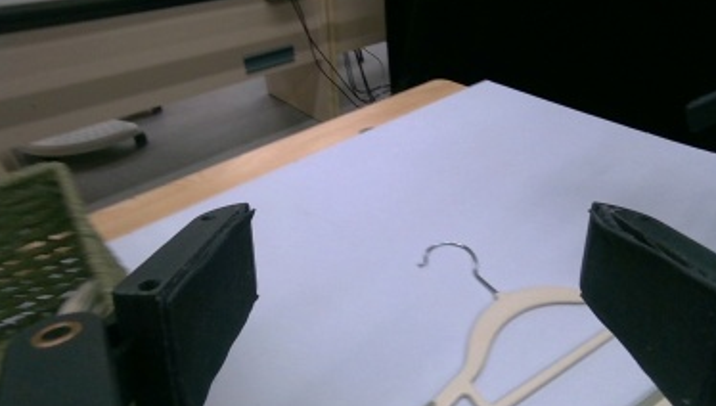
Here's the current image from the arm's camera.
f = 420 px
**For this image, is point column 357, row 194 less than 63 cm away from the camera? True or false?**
True.

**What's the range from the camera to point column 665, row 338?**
7.0 cm.

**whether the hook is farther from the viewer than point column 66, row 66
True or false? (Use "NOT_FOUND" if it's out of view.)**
False.

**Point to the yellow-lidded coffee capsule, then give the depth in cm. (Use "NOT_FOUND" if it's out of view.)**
NOT_FOUND

